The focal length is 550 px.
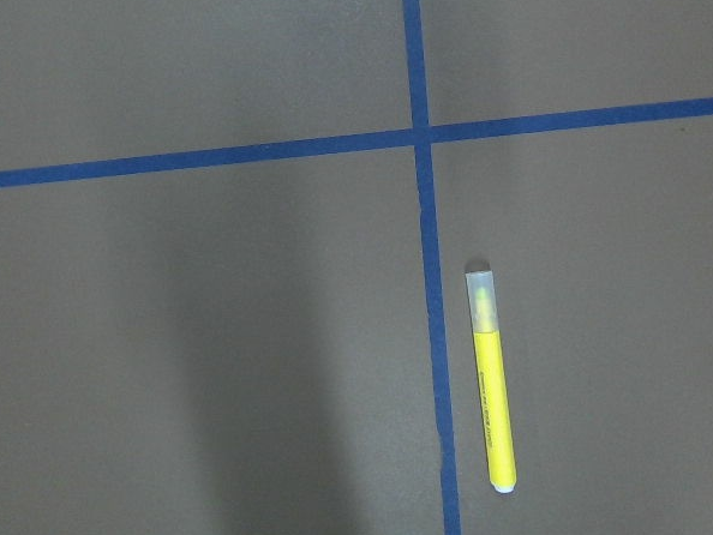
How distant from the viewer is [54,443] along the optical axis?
35.8cm

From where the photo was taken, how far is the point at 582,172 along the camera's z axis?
33.0 centimetres

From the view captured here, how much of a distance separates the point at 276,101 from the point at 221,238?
0.090 metres

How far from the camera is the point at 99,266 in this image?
1.140ft

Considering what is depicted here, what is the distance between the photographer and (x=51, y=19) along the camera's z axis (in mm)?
337

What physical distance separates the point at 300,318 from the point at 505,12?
22.1 centimetres

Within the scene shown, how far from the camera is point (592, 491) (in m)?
0.345

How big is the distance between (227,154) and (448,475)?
242mm

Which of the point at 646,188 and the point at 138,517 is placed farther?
the point at 138,517

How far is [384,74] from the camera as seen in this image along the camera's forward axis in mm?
330

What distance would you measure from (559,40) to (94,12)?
11.09 inches

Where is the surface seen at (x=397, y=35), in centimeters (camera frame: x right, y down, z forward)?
(2.5, -13.9, 32.8)

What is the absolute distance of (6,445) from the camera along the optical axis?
0.359 meters

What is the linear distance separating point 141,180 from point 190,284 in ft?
0.234

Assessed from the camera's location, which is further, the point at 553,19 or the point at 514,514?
the point at 514,514

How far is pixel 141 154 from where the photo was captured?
0.341 meters

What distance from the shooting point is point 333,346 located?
34.5cm

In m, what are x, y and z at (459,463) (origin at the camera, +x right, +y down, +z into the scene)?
(0.064, 0.122, 0.347)

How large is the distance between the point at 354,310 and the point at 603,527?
0.206 metres

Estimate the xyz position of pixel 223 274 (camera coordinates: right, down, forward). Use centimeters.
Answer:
(-8.2, 0.4, 34.4)
